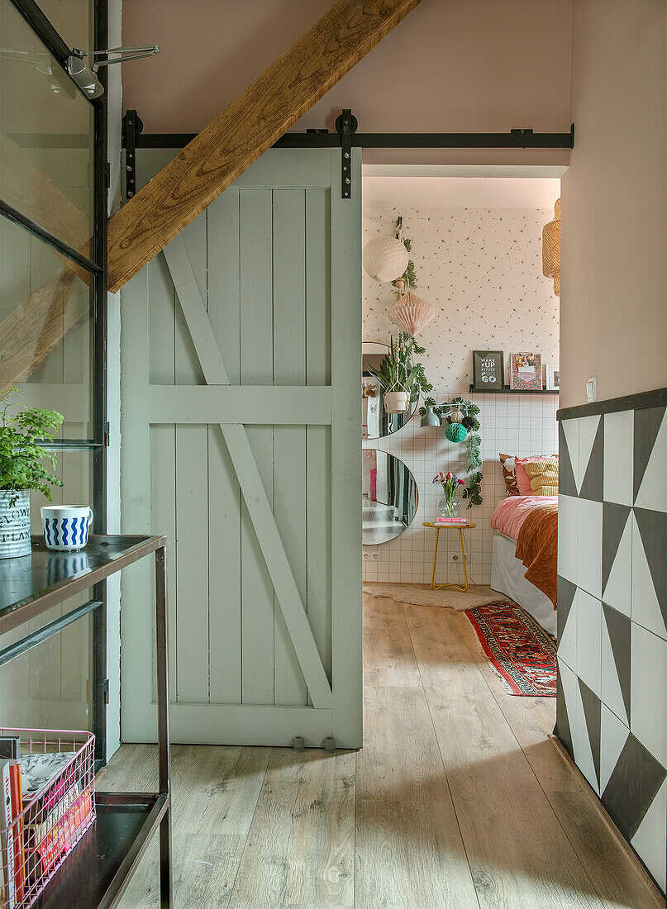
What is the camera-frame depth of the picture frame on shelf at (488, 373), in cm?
550.8
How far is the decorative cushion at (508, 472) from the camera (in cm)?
537.5
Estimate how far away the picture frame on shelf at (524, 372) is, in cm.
551.6
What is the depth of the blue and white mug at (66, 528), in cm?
148.9
